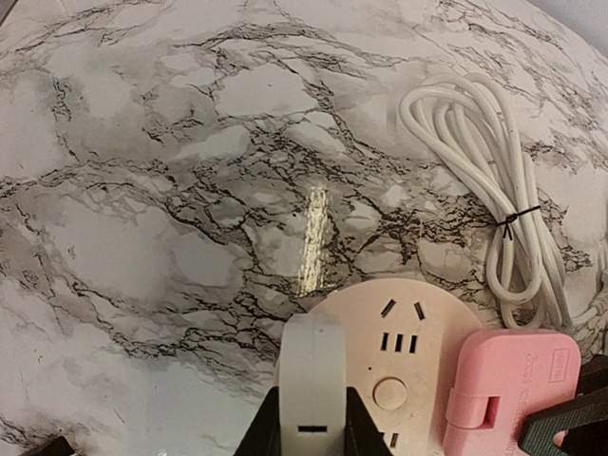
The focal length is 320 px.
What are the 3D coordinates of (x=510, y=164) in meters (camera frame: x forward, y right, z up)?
(0.167, 0.122, 0.042)

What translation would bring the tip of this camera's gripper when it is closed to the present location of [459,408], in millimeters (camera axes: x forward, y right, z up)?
(10, 57, -15)

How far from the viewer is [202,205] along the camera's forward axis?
16.0 cm

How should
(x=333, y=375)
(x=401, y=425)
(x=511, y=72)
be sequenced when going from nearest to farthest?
(x=333, y=375) < (x=401, y=425) < (x=511, y=72)

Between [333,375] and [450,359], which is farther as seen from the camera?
[450,359]

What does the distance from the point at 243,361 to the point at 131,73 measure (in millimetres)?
185

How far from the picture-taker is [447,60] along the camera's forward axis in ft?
0.680

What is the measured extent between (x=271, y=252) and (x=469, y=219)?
0.124 m

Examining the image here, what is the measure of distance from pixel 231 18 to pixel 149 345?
211 millimetres

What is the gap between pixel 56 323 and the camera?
0.135 metres

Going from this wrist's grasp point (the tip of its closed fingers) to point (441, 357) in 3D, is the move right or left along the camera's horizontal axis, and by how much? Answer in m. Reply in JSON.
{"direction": "right", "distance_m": 0.056}

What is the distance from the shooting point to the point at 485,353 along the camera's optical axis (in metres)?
0.102

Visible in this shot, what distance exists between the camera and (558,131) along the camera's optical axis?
22.0 centimetres

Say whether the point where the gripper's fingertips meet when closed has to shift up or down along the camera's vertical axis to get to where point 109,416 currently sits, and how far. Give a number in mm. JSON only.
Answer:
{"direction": "down", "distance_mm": 46}

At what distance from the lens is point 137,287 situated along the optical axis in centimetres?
14.7

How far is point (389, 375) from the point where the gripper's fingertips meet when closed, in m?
0.044

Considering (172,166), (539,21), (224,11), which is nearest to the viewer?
(172,166)

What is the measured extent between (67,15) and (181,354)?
0.270m

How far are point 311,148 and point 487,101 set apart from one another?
0.114 meters

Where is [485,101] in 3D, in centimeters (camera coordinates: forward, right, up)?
(16.4, 10.7, 8.1)

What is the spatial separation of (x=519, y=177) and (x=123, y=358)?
0.242 meters

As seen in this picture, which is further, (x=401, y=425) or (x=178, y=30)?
(x=178, y=30)

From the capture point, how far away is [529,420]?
92mm

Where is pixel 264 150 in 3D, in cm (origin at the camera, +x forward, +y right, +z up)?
(17.0, -2.5, 4.6)

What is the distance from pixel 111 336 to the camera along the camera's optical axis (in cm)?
14.0

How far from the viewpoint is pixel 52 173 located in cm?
14.7

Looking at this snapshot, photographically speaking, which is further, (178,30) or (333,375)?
(178,30)
